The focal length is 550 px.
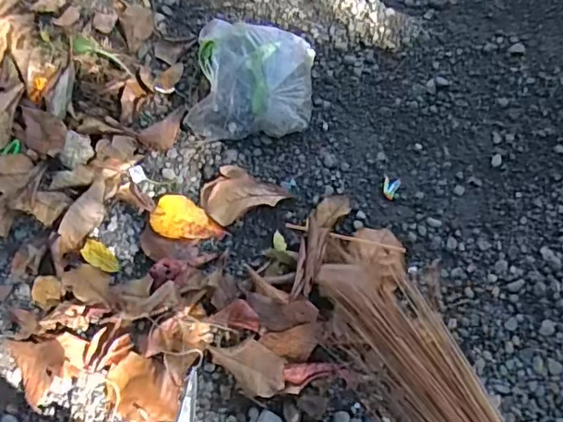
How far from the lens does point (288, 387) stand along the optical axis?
3.447ft

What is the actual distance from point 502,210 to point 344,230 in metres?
0.363

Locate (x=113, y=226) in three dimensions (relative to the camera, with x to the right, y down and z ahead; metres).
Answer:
(-0.383, 0.036, 1.244)

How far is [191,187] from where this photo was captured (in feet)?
4.213

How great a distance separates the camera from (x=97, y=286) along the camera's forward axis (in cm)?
115.8

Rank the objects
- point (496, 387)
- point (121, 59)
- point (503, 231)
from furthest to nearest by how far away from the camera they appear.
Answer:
point (121, 59) → point (503, 231) → point (496, 387)

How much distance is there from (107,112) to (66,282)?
449 millimetres

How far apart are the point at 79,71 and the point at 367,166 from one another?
0.764m

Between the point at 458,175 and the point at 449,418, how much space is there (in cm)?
71.8

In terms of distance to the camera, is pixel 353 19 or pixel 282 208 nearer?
pixel 282 208

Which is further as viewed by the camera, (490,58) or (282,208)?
(490,58)

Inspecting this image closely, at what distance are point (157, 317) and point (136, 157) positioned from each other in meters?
0.401

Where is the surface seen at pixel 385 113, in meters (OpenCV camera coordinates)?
(0.260, -0.245, 1.371)

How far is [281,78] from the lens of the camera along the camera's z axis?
1.270 m

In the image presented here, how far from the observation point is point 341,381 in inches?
42.53

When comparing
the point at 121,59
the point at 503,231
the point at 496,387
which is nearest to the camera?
the point at 496,387

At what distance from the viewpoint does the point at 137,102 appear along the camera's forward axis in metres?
1.388

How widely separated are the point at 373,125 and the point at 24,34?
92.0 centimetres

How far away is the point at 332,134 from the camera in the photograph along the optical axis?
1.342 meters

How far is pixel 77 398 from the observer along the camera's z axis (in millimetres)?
1081

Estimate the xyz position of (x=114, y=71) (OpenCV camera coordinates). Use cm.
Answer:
(-42.7, -35.7, 140.4)

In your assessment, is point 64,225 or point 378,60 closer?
point 64,225

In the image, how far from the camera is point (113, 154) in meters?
1.292
